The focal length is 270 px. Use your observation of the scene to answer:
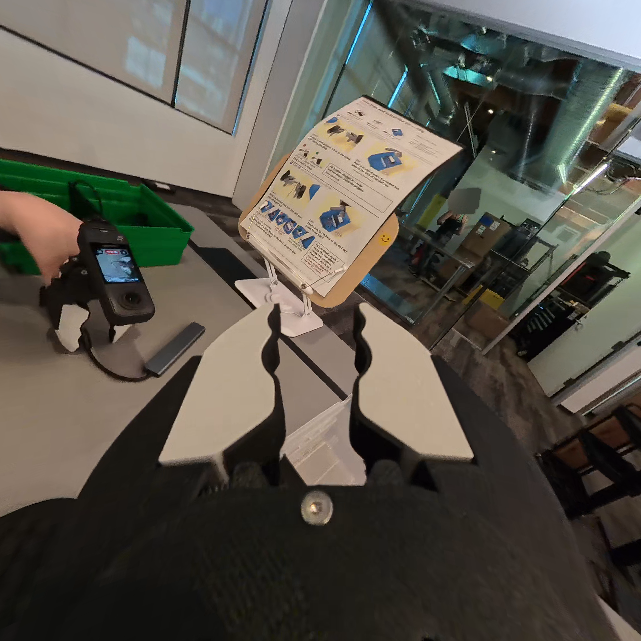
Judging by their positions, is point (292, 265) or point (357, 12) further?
point (357, 12)

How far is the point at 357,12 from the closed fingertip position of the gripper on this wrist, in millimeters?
4993

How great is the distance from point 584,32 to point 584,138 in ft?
8.949

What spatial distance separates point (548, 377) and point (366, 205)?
4.394 meters

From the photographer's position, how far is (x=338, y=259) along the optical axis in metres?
0.546

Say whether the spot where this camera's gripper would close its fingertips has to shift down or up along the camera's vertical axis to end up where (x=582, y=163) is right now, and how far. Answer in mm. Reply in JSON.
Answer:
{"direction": "up", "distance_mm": 1415}

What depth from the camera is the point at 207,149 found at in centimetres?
302.7

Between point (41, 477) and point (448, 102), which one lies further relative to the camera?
point (448, 102)

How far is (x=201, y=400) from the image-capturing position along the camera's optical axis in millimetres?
77

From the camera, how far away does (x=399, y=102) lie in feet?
16.335

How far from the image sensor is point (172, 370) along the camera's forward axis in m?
0.424

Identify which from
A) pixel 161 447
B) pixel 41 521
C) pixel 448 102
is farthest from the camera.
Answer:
pixel 448 102

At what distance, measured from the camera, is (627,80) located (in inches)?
100.86

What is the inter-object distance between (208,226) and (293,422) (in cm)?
73.7

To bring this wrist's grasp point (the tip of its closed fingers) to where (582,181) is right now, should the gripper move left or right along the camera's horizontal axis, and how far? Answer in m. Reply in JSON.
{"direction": "right", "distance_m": 2.881}

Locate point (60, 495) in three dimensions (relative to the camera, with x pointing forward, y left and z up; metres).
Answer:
(0.262, 0.253, -0.171)

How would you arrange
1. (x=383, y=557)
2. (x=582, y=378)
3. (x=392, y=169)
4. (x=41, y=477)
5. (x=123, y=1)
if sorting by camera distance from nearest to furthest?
(x=383, y=557), (x=41, y=477), (x=392, y=169), (x=123, y=1), (x=582, y=378)

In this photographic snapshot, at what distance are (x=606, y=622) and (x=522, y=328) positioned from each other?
6042 millimetres

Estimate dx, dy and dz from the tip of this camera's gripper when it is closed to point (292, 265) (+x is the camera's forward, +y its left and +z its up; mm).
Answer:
(434, 59, 112)

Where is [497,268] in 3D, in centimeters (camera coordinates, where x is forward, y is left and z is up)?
(489.0, -322.1, 94.4)

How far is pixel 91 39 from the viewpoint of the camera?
200.9 cm

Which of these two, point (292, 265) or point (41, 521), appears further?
point (292, 265)

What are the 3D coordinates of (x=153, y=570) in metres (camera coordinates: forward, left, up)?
(0.043, 0.026, -0.040)

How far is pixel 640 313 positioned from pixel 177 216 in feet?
15.013

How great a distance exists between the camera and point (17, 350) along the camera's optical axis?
1.127 ft

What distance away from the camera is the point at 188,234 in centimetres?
60.1

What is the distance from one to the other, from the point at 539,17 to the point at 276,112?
2.340 m
